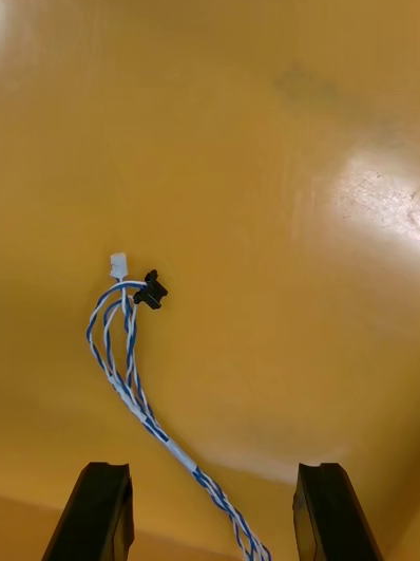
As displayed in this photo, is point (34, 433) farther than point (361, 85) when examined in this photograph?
Yes

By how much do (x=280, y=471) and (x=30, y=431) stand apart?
0.110m

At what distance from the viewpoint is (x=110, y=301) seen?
0.161 metres

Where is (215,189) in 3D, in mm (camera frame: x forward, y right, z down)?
(154, 2, -34)

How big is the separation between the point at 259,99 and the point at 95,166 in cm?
6.3

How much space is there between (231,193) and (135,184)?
3.5cm

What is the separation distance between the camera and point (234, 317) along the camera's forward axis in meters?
0.168

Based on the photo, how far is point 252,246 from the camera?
0.161 m

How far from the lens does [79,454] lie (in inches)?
6.97

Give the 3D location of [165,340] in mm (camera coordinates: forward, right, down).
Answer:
(167, -18, 24)

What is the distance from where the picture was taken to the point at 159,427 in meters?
0.175

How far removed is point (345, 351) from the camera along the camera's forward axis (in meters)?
0.176

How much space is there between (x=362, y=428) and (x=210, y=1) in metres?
0.182

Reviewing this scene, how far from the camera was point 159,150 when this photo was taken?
0.149m

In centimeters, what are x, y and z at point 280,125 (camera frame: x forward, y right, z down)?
(15.0, 2.6, -5.7)

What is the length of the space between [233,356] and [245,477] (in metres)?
0.060

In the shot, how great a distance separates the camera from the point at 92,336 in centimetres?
16.3

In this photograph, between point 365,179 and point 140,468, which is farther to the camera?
point 140,468

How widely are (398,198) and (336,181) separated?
0.088ft

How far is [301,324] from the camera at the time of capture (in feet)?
0.562

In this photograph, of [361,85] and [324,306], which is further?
[324,306]
